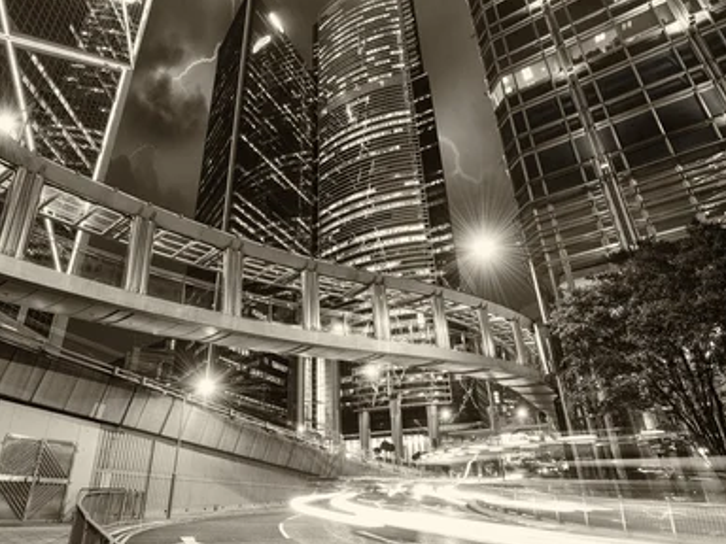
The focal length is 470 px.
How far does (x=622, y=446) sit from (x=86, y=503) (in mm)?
28790

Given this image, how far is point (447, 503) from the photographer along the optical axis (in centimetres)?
2789

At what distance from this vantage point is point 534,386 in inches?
1223

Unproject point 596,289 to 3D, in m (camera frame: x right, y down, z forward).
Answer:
(9.42, 0.78, 20.32)

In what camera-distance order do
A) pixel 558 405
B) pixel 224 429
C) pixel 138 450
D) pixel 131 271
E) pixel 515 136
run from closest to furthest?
pixel 131 271
pixel 138 450
pixel 224 429
pixel 558 405
pixel 515 136

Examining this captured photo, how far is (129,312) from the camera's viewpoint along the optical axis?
54.6ft

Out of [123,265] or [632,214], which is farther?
[632,214]

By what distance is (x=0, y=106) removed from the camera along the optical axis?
43.7 metres

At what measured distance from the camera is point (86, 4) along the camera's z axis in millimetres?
62542

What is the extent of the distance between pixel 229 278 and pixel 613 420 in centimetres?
2454

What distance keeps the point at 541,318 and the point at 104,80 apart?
69576 mm

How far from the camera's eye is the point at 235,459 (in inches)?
1095

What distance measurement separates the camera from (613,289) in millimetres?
19609

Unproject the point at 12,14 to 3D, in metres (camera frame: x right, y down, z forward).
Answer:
(-35.15, -25.72, 45.16)

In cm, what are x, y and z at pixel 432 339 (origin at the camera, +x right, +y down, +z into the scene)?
(358, 366, 2586)

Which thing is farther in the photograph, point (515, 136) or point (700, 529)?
point (515, 136)

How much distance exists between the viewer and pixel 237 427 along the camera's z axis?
26.9 meters

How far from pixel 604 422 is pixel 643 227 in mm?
13202

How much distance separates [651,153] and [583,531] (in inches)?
1095

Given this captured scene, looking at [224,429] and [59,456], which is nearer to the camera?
[59,456]

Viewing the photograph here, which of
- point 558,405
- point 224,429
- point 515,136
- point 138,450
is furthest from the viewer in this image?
point 515,136

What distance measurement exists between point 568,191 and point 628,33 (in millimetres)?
13937

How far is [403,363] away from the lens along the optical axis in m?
24.1
